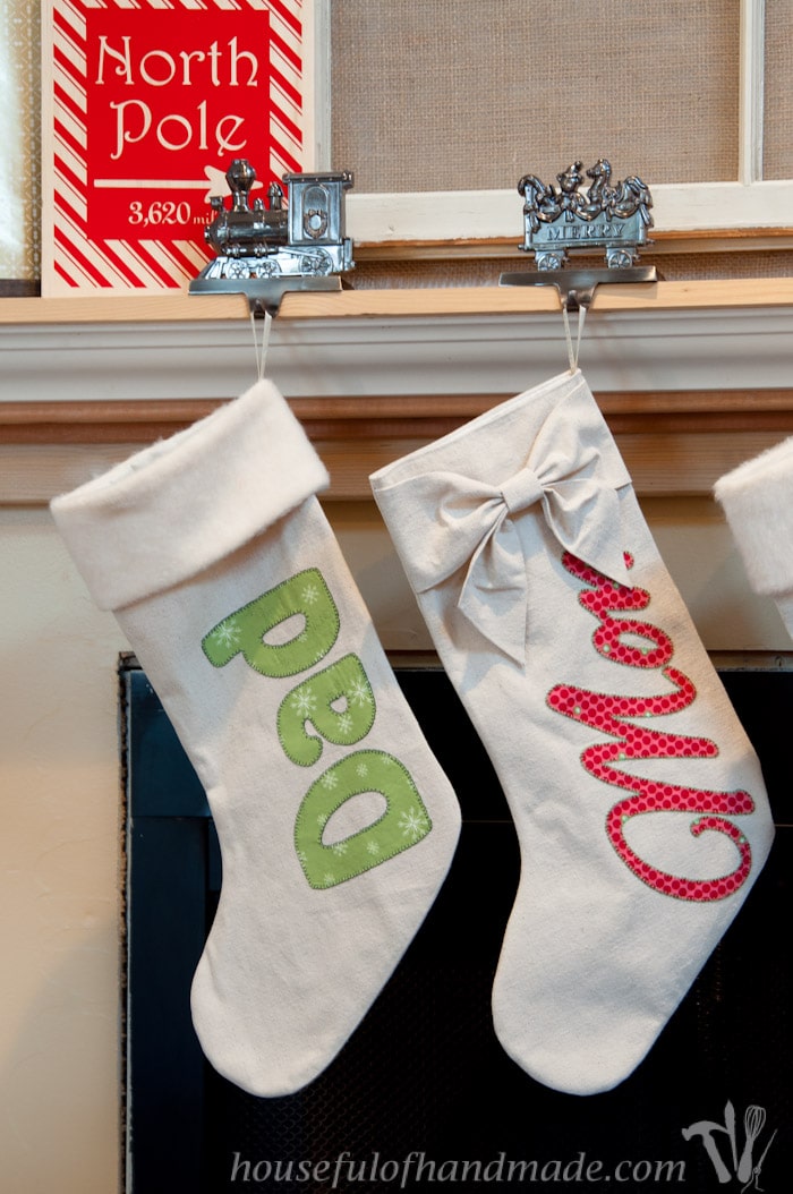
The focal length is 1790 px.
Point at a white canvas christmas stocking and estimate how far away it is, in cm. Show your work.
Position in the image: (580, 724)
Edge pixels: (509, 401), (640, 1058)
Size in the image = √((640 − 509)² + (1058 − 401)²) = 670 px
Actual size ≈ 44.6 cm
Distance = focal length × actual size / size in the image = 1790 × 44.6 / 670 = 119.2 cm
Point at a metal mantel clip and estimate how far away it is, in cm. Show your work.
Position in the image: (278, 238)
Edge pixels: (189, 287), (351, 185)
Size in the image = √((351 − 189)² + (287 − 185)²) = 191 px
Actual size ≈ 13.4 cm
Distance = focal length × actual size / size in the image = 1790 × 13.4 / 191 = 125.6 cm
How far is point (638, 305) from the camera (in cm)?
118.9
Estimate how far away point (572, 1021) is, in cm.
118.6
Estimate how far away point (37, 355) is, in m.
1.240
